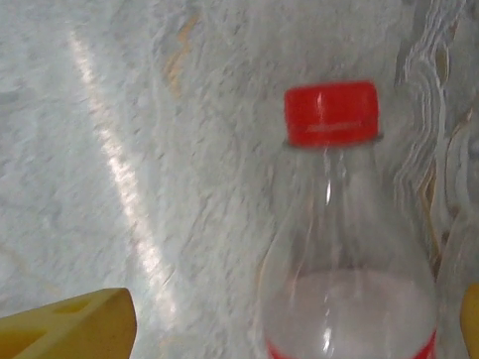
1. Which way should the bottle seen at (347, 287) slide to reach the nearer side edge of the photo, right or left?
right
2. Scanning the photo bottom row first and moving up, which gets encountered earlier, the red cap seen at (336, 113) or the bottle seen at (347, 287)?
the bottle
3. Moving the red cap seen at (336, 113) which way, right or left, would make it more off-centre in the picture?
right
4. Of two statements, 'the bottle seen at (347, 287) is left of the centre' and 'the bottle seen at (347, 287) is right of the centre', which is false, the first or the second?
the first
